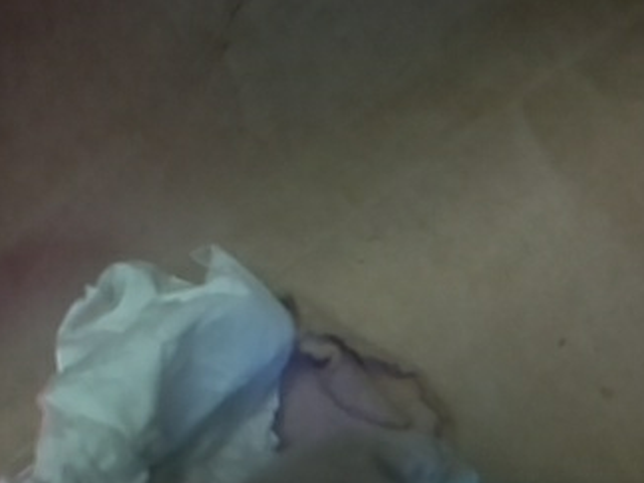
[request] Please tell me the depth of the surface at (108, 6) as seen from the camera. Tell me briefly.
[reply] 7.3 centimeters, roughly.
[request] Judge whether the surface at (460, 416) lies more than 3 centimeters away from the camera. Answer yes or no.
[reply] Yes
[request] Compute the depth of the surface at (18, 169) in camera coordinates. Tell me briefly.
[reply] It's roughly 7.0 centimeters from the lens.
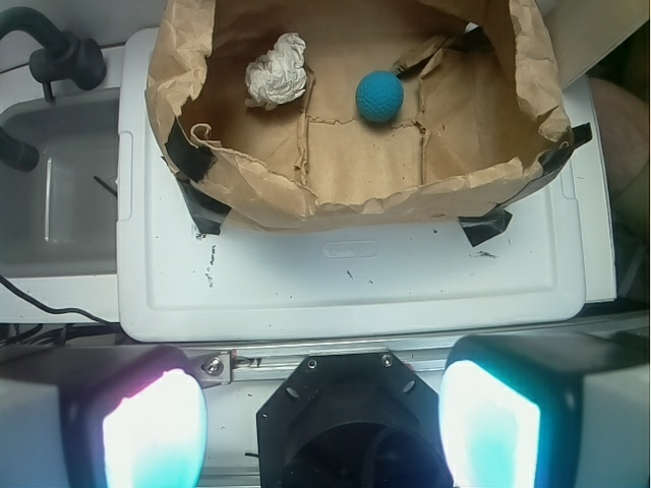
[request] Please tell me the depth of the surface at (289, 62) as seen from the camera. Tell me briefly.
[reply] 26.2 centimeters, roughly.
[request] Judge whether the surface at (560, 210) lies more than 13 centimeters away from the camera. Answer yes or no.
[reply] Yes
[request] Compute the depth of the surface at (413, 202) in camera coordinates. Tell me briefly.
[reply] It's roughly 16.2 centimeters from the lens.
